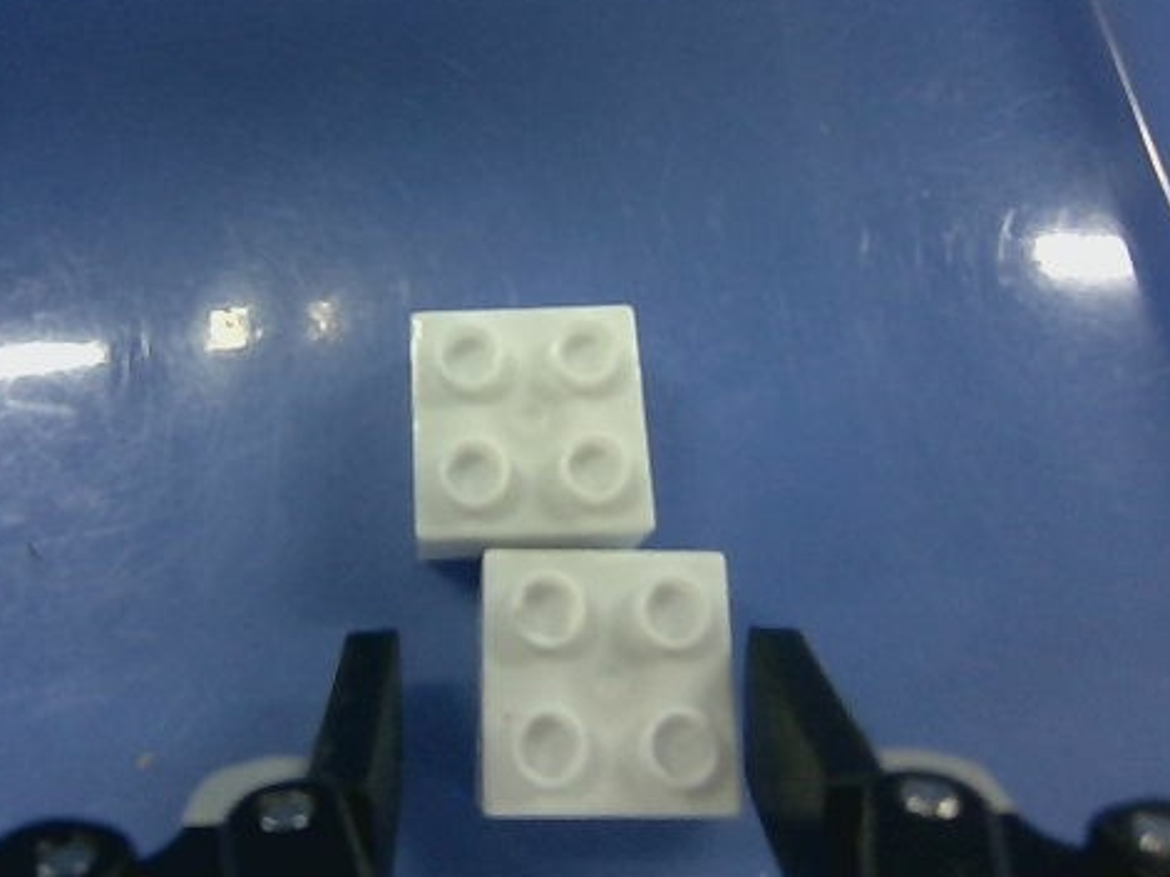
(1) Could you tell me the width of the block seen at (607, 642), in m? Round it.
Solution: 0.03 m wide.
